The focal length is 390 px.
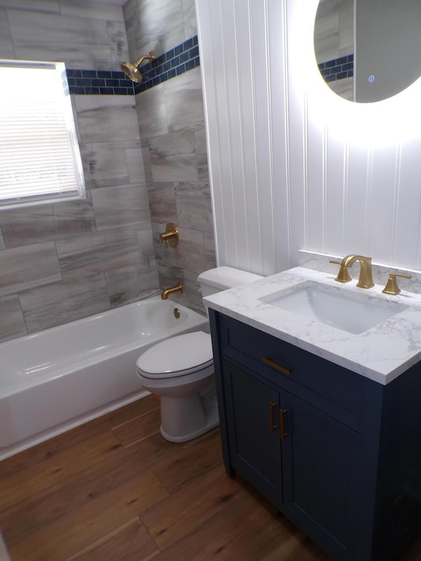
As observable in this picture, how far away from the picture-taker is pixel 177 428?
6.70 feet

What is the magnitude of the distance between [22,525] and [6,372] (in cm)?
109

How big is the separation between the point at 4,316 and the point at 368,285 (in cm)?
224

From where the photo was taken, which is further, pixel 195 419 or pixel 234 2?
pixel 195 419

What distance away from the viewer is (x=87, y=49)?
2.52 meters

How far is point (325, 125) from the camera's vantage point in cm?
151

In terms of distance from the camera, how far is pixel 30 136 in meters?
2.49

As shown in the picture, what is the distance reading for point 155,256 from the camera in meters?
3.11

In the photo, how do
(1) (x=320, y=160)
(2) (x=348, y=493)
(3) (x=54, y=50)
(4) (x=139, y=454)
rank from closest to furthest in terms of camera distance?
(2) (x=348, y=493), (1) (x=320, y=160), (4) (x=139, y=454), (3) (x=54, y=50)

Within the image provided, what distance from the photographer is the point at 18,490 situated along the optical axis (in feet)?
6.07

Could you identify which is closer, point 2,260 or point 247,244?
point 247,244

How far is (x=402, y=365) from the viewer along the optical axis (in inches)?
37.1

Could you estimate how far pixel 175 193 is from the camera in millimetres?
2592

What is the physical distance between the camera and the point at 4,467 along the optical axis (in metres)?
2.00

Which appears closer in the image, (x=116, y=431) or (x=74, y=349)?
(x=116, y=431)

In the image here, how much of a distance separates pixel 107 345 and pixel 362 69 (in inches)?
94.3

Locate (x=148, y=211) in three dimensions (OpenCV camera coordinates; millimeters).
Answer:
(-482, -535, 3000)

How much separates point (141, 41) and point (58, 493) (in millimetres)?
2658

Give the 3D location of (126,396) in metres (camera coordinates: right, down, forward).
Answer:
(-0.53, 0.73, 2.43)

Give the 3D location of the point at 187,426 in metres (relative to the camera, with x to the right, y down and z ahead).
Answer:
(-0.12, 0.77, 2.05)

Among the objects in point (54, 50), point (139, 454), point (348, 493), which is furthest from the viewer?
point (54, 50)

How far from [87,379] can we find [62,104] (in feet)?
5.86

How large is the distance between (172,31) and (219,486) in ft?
7.83
